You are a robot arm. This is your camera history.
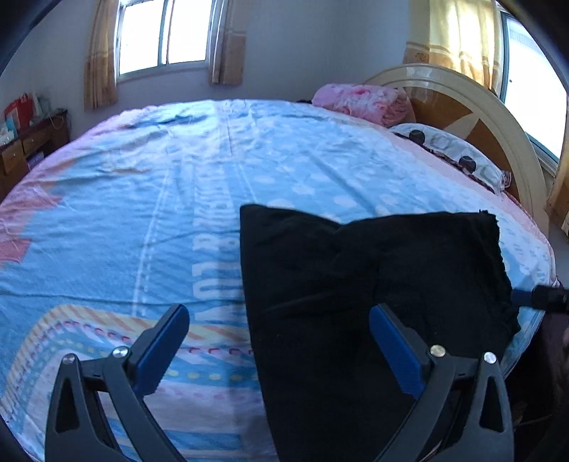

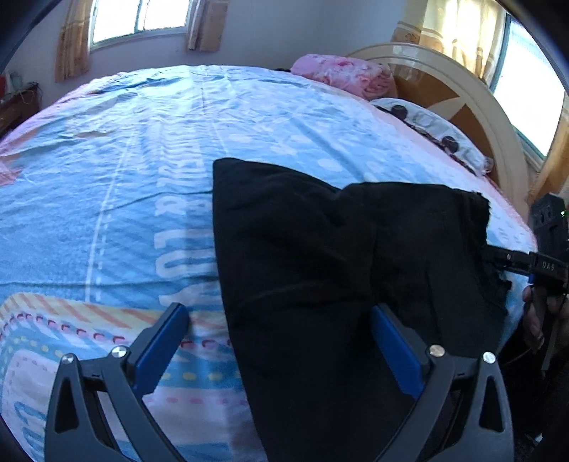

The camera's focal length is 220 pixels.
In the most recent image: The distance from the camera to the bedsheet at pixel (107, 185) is 6 inches.
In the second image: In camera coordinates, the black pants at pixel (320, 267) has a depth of 4 inches.
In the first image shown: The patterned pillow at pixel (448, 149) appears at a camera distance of 26 inches.
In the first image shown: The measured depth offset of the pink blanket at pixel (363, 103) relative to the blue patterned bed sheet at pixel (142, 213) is 30 inches.
